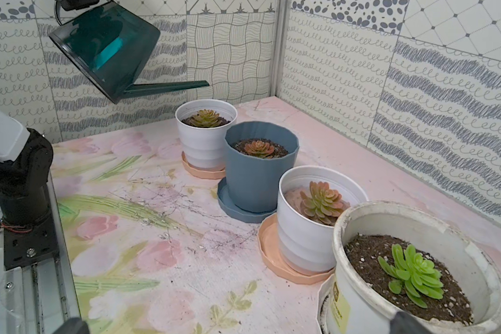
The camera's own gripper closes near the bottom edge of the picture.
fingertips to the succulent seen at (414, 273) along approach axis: 185 mm
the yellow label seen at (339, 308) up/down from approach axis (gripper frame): down by 222 mm
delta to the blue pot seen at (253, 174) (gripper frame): right by 27 mm; down by 180 mm; forward by 394 mm
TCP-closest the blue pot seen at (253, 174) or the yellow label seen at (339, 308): the yellow label
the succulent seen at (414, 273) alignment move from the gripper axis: right by 191 mm; down by 171 mm
